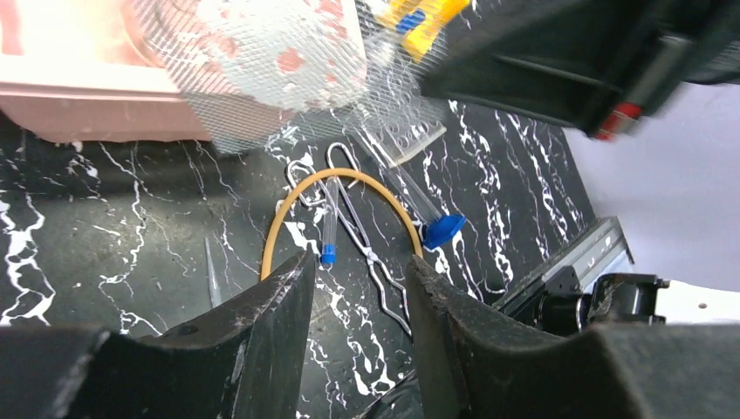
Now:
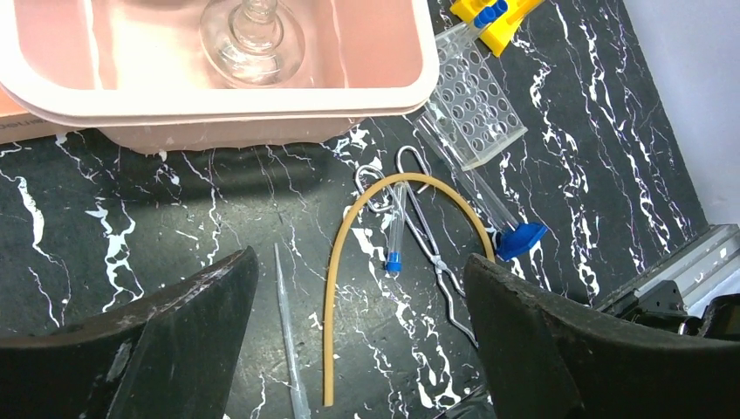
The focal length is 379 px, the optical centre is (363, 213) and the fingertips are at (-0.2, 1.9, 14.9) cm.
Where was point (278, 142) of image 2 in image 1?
[208, 136]
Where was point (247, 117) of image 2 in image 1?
[177, 98]
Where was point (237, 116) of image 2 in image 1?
[167, 96]
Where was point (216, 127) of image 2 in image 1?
[144, 109]
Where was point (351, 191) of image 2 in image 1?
[283, 186]
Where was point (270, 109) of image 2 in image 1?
[200, 91]
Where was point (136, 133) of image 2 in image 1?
[49, 114]
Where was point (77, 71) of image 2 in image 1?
out of view
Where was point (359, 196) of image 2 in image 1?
[291, 191]
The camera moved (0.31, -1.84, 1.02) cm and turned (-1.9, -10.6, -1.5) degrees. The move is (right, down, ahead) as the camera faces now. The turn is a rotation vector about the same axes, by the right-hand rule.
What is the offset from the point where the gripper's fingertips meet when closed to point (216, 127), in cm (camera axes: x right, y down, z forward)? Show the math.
Match in image 1: (144, 109)
Lens distortion: small
Corrected for the turn = (144, 109) rotated by (1.9, 10.6, 1.5) degrees = (230, 100)
Parallax in y = 100 − 127 = -27 px
Pixels from centre = 100 − 213 = -113 px
Depth = (focal length × move down − pixels from centre × move ahead) / parallax = (379 × (-1.84) − (-113) × 1.02) / (-27) = (-697.36 − (-115.26)) / (-27) = -582.1 / (-27) = 21.6 cm
Right of the camera = (x − centre x) × depth / focal length = (216 − 363) × 21.6 / 379 = -8.4 cm
Down from the camera = (y − centre y) × depth / focal length = (127 − 213) × 21.6 / 379 = -4.9 cm
From the fingertips = (right, down, depth) − fingertips = (-8.4, -4.9, 21.6) − (-0.2, 1.9, 14.9) = (-8.2, -6.8, 6.7) cm
Is that point where the fingertips would close? no
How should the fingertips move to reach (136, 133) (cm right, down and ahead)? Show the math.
Match in image 1: (49, 114)
Lens distortion: small
Corrected for the turn = (49, 114) rotated by (1.9, 10.6, 1.5) degrees = (153, 107)
Parallax in y = 107 − 133 = -26 px
Pixels from centre = 107 − 213 = -106 px
Depth = (focal length × move down − pixels from centre × move ahead) / parallax = (379 × (-1.84) − (-106) × 1.02) / (-26) = (-697.36 − (-108.12)) / (-26) = -589.24 / (-26) = 22.7 cm
Right of the camera ≈ -13.8 cm
Down from the camera ≈ -4.8 cm
From the fingertips = (right, down, depth) − fingertips = (-13.8, -4.8, 22.7) − (-0.2, 1.9, 14.9) = (-13.6, -6.7, 7.8) cm
Is that point where the fingertips would close? no
